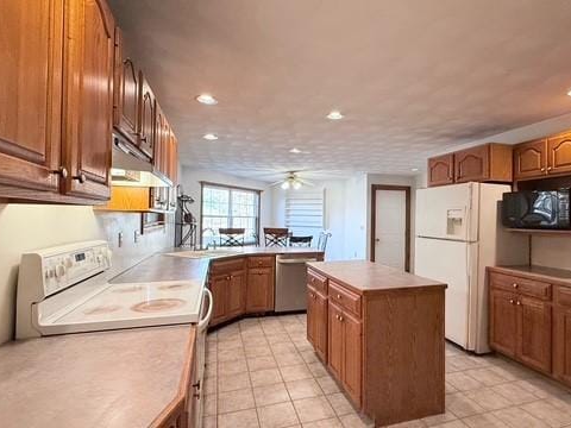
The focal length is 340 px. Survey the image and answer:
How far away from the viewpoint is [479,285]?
3.09m

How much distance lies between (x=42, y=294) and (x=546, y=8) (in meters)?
2.40

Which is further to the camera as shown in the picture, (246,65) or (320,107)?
(320,107)

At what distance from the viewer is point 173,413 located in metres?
0.86

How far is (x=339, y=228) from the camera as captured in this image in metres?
8.06

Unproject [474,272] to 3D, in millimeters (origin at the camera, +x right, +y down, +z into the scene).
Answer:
(1763, 550, 3080)

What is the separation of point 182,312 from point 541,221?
286 centimetres

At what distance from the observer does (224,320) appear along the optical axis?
399 centimetres

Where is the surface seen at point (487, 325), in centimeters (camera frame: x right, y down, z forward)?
(191, 105, 311)

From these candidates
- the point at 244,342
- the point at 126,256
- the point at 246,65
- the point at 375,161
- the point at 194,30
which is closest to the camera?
the point at 194,30

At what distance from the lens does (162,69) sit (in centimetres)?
230

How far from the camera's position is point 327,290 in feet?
8.92

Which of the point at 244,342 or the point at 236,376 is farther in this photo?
the point at 244,342

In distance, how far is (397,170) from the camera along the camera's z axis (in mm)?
6327

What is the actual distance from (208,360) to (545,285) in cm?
290

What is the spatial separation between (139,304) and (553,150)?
10.8 feet

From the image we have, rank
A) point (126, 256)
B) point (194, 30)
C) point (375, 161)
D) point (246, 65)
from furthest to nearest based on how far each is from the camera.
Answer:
point (375, 161) > point (126, 256) > point (246, 65) > point (194, 30)

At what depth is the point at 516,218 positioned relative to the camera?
9.60 ft

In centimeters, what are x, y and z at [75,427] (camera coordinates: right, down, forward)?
(-45, 46, 78)

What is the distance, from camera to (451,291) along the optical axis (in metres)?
3.30

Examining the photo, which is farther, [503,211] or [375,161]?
[375,161]

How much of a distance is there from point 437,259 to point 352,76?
7.18 feet

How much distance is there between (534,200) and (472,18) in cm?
193
